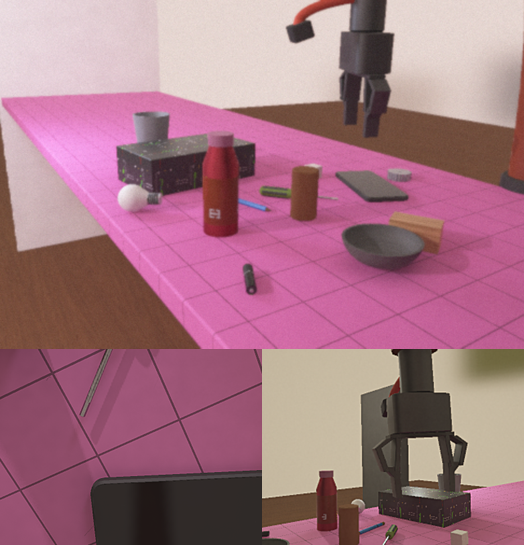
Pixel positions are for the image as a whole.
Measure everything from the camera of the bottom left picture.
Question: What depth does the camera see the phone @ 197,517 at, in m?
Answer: I'd say 0.242 m.

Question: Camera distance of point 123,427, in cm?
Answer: It's roughly 23.3 cm from the lens.

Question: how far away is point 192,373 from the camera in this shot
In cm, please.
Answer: 22.0 cm.

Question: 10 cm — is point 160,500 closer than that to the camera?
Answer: no

